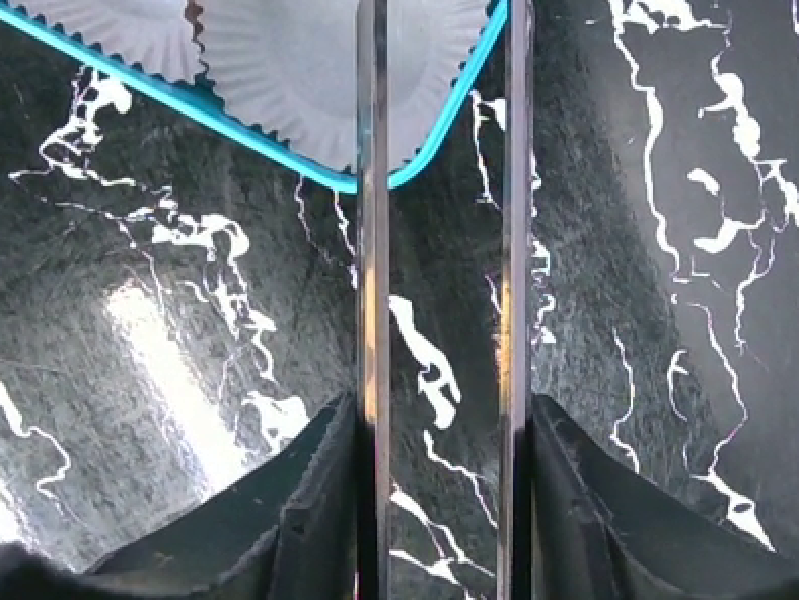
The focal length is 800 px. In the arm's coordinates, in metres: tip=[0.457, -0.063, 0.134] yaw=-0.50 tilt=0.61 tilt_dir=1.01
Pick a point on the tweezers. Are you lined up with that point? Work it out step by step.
Tweezers: at (518, 483)
Where the gripper would land if lowered straight down: (433, 271)
Error right in the picture: about 0.011 m
Error up in the picture: about -0.003 m
Picture right, in the arm's axes = (cos(yaw), sin(yaw)) = (cos(-0.50), sin(-0.50)) = (0.878, -0.479)
Picture up, in the arm's axes = (-sin(yaw), cos(yaw)) = (0.479, 0.878)
Move = error right * picture right + error up * picture up = 0.011 * (0.878, -0.479) + (-0.003) * (0.479, 0.878) = (0.008, -0.008) m
New position = tip + move = (0.457, -0.063) + (0.008, -0.008) = (0.465, -0.071) m
Distance to move = sqrt(0.008^2 + (-0.008)^2) = 0.011 m
Lined up (within 0.02 m)? 0.011 < 0.02, so yes
